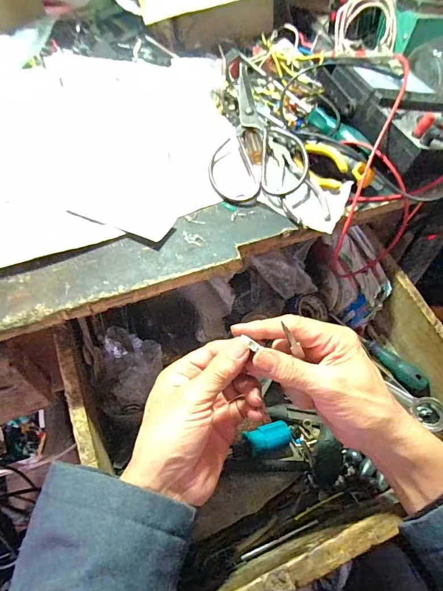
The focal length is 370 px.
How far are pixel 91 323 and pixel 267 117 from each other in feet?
1.050

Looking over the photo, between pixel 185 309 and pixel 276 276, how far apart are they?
0.118 m

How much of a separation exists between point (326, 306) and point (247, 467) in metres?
0.230

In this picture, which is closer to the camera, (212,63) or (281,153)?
(281,153)

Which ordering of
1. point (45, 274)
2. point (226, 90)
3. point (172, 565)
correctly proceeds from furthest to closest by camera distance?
point (226, 90)
point (45, 274)
point (172, 565)

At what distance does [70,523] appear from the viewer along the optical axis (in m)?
0.254

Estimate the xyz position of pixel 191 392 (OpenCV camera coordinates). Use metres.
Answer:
(-0.022, 0.072, 0.276)

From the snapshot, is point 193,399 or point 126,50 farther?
point 126,50

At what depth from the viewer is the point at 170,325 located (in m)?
0.447

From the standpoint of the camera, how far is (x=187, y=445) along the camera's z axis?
0.264m

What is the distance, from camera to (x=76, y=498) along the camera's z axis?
0.852ft

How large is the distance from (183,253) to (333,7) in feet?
1.475

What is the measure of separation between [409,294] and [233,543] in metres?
0.327

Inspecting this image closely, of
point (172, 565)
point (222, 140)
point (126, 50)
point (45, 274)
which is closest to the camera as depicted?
point (172, 565)

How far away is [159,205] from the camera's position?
37.4cm

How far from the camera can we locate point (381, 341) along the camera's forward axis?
1.639 feet

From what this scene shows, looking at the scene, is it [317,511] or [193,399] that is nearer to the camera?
[193,399]

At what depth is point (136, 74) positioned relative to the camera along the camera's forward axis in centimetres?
46.0

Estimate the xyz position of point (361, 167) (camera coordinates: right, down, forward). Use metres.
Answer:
(0.142, -0.129, 0.377)

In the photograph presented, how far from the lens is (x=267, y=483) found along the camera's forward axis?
39.1 centimetres

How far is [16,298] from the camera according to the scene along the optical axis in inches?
12.00

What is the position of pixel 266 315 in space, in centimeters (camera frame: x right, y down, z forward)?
(5.8, 2.6, 48.6)

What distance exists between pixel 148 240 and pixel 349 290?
0.275 metres
